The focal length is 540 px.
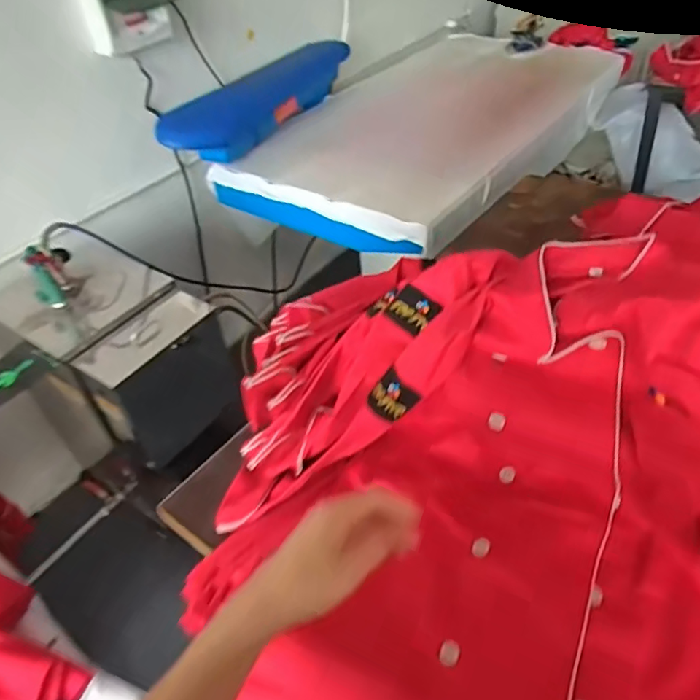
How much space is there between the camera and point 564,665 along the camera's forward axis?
0.51 meters

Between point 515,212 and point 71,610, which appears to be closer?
point 515,212

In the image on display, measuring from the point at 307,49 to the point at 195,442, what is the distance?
4.324ft

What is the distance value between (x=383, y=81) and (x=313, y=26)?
30.4 centimetres

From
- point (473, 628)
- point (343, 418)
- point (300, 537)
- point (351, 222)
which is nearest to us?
point (300, 537)

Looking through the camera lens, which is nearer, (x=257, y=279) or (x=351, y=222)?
(x=351, y=222)

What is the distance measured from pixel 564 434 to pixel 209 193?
148.3cm

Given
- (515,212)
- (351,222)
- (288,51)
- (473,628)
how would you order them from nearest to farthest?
1. (473,628)
2. (515,212)
3. (351,222)
4. (288,51)

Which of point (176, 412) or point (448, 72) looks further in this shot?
point (448, 72)

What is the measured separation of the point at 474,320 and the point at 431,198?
4.025 feet

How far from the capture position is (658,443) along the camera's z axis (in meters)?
0.54

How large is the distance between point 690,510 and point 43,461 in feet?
5.67

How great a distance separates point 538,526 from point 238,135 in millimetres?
1402

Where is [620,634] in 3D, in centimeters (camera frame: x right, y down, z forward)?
(26.1, 27.4, 52.4)

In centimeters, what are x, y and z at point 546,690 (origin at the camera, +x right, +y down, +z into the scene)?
(17.8, 30.7, 49.2)

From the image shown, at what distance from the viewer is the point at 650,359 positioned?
527 millimetres

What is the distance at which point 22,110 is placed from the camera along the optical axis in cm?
128.0

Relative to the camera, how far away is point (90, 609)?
5.056 ft

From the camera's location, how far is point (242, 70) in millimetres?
1769

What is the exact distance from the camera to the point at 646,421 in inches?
21.86

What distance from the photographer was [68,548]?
1.46 metres

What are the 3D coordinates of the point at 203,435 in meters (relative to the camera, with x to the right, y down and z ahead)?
(-0.374, 0.219, 1.392)

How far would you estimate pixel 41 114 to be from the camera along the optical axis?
1351 mm
